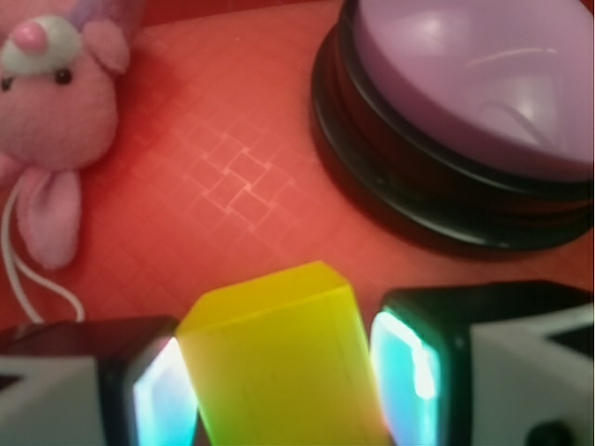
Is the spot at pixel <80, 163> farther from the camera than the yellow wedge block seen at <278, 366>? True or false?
True

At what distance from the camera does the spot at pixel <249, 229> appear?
3.1 inches

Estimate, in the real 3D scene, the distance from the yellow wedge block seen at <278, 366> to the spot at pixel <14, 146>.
3.1 inches

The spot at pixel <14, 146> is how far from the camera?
2.7 inches

